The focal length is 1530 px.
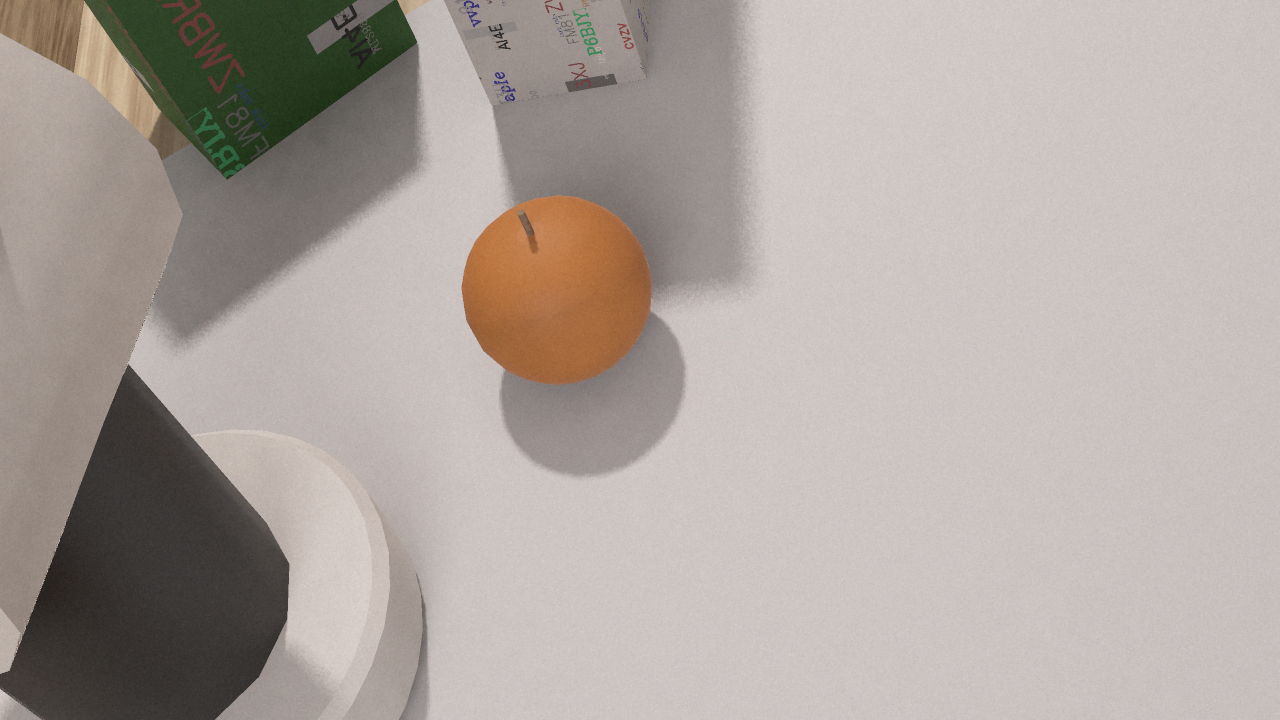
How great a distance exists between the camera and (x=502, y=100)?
612 mm

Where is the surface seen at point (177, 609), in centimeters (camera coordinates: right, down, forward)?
(-12.2, 6.6, 40.4)

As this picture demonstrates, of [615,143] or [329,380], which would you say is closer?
[329,380]

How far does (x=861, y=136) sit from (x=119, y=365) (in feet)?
0.96

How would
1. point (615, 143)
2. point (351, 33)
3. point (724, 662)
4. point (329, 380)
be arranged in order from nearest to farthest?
point (724, 662)
point (329, 380)
point (615, 143)
point (351, 33)

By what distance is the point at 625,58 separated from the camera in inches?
23.33

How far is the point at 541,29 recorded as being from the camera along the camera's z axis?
1.909ft

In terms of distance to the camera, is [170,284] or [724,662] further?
[170,284]

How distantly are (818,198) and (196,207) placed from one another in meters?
0.26

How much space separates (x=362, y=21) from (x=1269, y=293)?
0.37 m

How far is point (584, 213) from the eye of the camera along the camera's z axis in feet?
1.61

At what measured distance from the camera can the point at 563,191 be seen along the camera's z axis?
0.58 meters

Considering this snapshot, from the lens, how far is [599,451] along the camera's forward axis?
50.0 cm

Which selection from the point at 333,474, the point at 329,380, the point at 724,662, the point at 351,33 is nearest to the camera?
the point at 724,662

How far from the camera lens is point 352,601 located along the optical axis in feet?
1.47

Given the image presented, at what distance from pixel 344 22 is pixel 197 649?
0.30m

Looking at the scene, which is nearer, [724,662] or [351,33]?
[724,662]

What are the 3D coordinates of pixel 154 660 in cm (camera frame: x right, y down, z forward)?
(-12.9, 8.0, 40.6)

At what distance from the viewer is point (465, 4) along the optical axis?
1.881ft

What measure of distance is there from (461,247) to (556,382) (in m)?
0.10

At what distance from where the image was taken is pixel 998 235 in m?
0.51

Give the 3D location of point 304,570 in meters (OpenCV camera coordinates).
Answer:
(-0.101, 0.063, 0.458)

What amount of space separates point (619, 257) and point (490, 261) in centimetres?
4.1
